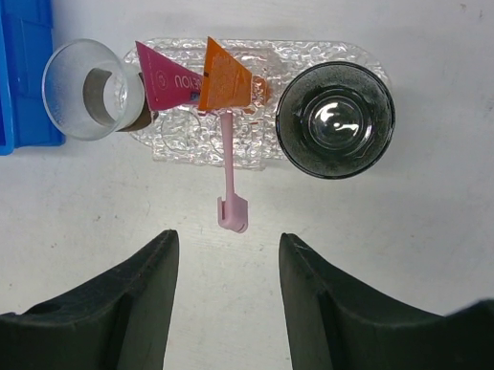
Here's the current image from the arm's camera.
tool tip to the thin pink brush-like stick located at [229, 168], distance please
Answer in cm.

The gap is 16.5 cm.

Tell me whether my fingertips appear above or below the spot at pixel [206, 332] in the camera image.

In the camera image, the fingertips are above the spot at pixel [206, 332].

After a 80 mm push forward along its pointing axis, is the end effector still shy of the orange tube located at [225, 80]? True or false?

true

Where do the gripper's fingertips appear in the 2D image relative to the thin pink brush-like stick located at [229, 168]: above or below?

In the 2D image, the gripper's fingertips are below the thin pink brush-like stick located at [229, 168].

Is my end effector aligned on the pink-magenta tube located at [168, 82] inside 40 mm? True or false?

false

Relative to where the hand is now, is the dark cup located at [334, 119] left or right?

Right, I think.

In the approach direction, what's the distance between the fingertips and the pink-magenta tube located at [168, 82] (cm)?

That'd be 15.5 cm.

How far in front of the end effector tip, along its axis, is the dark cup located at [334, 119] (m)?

0.170 m ahead.

